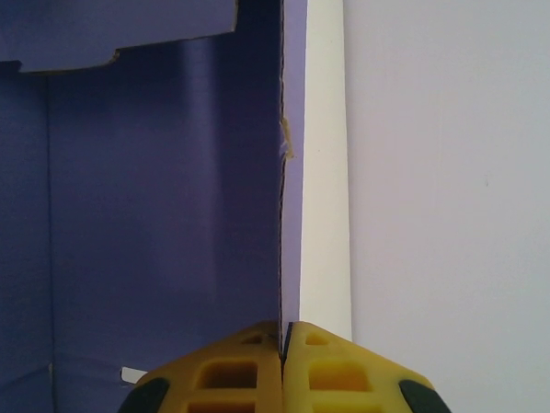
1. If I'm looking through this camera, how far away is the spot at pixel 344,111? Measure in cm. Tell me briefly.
48 cm.
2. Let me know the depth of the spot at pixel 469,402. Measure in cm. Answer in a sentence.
I'd estimate 51 cm.
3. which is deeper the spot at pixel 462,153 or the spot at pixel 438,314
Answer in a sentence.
The spot at pixel 438,314 is deeper.
